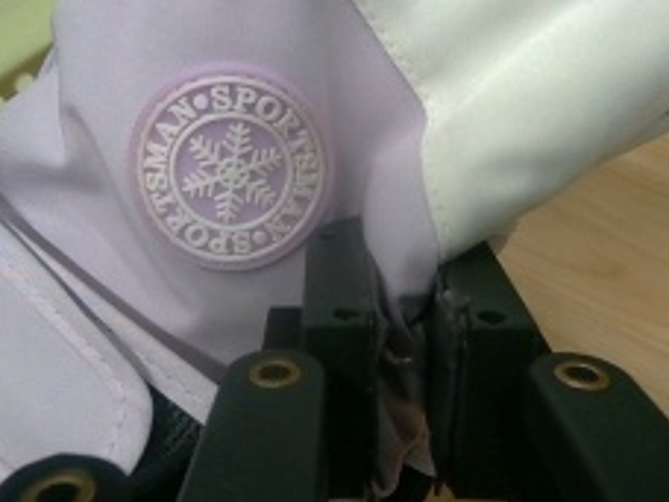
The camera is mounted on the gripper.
how far away is the point at 576,248 from the point at 629,406
(Unit: cm) Just the number. -> 21.1
Please tell me the depth of the point at 661,204 as seen from the camera. (Unit: cm) Just the number. -> 27.2
Depth reading at the point at 503,113, in cm? Just the number. -> 8.5
Depth to the point at 629,406, please. (Unit: cm) Just the number. -> 6.6
How far off is the point at 344,95 from whoever took this picture, in cm? Just the number. -> 8.9
